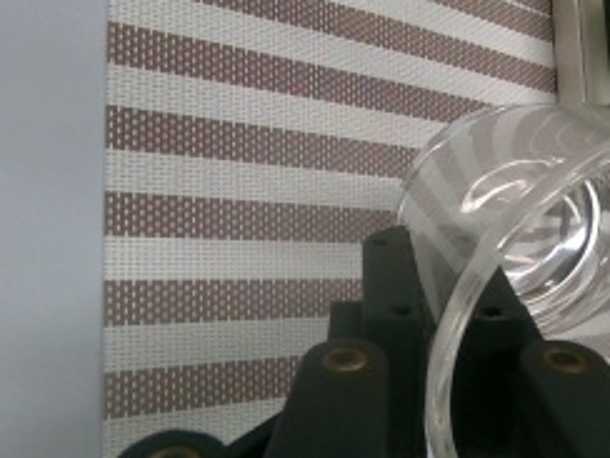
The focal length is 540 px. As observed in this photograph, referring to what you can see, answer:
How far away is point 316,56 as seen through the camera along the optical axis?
0.176 m

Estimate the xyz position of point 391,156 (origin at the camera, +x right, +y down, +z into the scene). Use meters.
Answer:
(0.030, -0.025, 0.183)

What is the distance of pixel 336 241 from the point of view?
6.71 inches

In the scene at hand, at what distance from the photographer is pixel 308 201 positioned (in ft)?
0.552

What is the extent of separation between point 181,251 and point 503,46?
0.151 metres

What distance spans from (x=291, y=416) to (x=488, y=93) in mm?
177

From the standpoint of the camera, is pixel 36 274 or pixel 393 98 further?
pixel 393 98

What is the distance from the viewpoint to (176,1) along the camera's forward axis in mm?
160

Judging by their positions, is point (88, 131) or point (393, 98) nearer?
point (88, 131)

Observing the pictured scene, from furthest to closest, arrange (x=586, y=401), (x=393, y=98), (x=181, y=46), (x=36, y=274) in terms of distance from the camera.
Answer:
(x=393, y=98) > (x=181, y=46) > (x=36, y=274) > (x=586, y=401)

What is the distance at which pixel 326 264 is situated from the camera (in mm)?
168

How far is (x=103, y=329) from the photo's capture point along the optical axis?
14.1 centimetres

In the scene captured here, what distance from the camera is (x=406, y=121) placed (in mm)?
187

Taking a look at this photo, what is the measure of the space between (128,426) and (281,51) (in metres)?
0.115

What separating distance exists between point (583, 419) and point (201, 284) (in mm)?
112

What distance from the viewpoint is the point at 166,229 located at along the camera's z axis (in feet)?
0.494

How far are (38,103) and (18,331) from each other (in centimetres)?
5.6

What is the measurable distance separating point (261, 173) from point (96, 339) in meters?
0.063

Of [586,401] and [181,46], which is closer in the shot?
[586,401]

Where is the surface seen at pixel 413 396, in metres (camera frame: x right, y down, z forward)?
(0.016, 0.025, 0.079)

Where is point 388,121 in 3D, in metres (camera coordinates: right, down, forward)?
(0.029, -0.037, 0.184)

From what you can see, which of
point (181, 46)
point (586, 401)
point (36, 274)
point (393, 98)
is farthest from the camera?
point (393, 98)

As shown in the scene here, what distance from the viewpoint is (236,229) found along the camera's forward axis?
15.8 centimetres
